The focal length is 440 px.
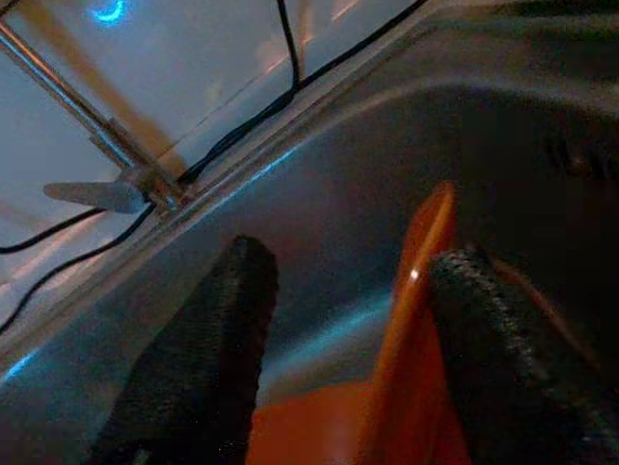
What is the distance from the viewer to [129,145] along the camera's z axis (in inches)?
14.20

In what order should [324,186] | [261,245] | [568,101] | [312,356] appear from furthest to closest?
[312,356]
[324,186]
[568,101]
[261,245]

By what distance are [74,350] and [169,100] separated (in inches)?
8.99

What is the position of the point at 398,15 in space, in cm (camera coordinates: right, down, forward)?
(7.7, -18.7, 36.7)

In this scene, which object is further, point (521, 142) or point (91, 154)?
point (91, 154)

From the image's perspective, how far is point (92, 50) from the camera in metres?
0.36

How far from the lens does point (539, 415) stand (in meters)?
0.06

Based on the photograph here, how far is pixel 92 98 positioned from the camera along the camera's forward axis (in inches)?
14.69

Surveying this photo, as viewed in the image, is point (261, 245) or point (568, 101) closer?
point (261, 245)

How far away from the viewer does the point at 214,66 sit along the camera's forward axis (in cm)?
38.2

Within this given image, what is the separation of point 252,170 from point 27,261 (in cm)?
26.4

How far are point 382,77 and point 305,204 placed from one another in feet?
0.34

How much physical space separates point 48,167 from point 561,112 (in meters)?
0.39

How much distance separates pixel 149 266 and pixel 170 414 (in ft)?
1.00

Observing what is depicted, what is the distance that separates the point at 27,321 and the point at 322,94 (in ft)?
1.09

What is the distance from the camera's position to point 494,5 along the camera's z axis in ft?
0.83

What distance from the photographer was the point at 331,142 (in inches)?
11.94

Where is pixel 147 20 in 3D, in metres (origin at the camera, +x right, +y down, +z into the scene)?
(-0.133, -0.175, 0.356)

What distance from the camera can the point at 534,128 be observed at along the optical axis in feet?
0.61

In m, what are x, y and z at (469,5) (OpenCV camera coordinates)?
(0.107, -0.151, 0.281)

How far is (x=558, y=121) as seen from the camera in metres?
0.17

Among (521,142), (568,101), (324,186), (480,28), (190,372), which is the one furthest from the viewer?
(324,186)

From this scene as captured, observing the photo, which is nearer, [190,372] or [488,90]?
[190,372]
